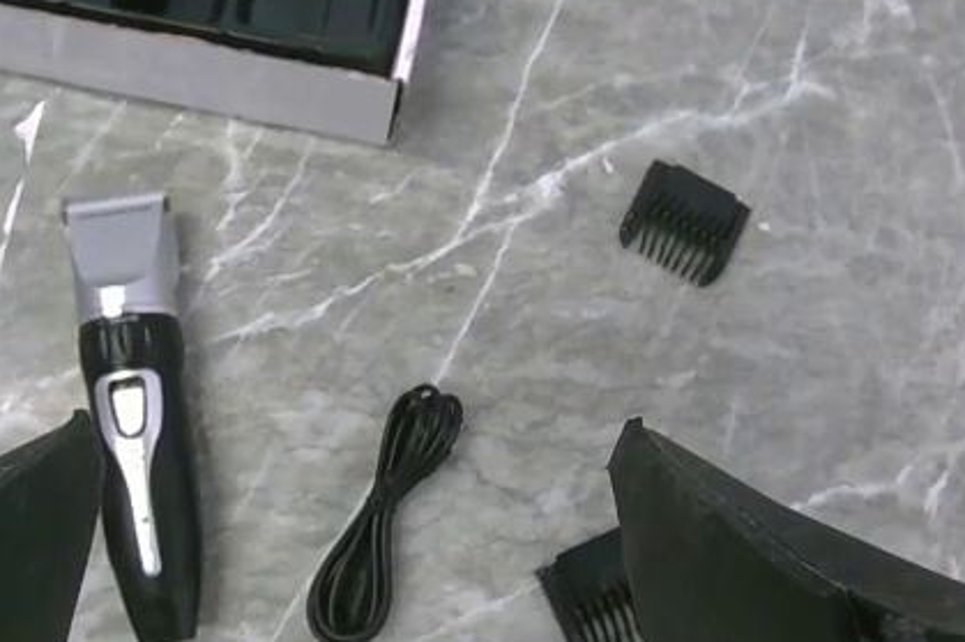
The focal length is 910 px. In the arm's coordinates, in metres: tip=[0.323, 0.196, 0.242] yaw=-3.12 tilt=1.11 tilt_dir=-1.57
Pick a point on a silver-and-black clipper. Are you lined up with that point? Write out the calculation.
Silver-and-black clipper: pixel (123, 238)
Going straight down, the gripper lands at: (352, 510)
Gap right in the image ~ -0.093 m
Gap up in the image ~ 0.105 m
Image right, in the arm's axes = (cos(yaw), sin(yaw)) = (cos(-3.12), sin(-3.12)) = (-1.000, -0.022)
Image up, in the arm's axes = (-sin(yaw), cos(yaw)) = (0.022, -1.000)
Move = gap right * image right + gap up * image up = -0.093 * (-1.000, -0.022) + 0.105 * (0.022, -1.000) = (0.095, -0.103) m
New position = tip + move = (0.323, 0.196) + (0.095, -0.103) = (0.418, 0.093) m
Length of the move = sqrt(0.095**2 + (-0.103)**2) = 0.140 m
Lined up (within 0.02 m)? 0.140 >= 0.02, so no
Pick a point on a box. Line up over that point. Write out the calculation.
Box: pixel (282, 19)
Going straight down, the gripper lands at: (352, 510)
Gap right in the image ~ -0.031 m
Gap up in the image ~ 0.194 m
Image right, in the arm's axes = (cos(yaw), sin(yaw)) = (cos(-3.12), sin(-3.12)) = (-1.000, -0.022)
Image up, in the arm's axes = (-sin(yaw), cos(yaw)) = (0.022, -1.000)
Move = gap right * image right + gap up * image up = -0.031 * (-1.000, -0.022) + 0.194 * (0.022, -1.000) = (0.035, -0.193) m
New position = tip + move = (0.323, 0.196) + (0.035, -0.193) = (0.358, 0.003) m
Length of the move = sqrt(0.035**2 + (-0.193)**2) = 0.196 m
Lined up to begin with (within 0.02 m)? 0.196 >= 0.02, so no
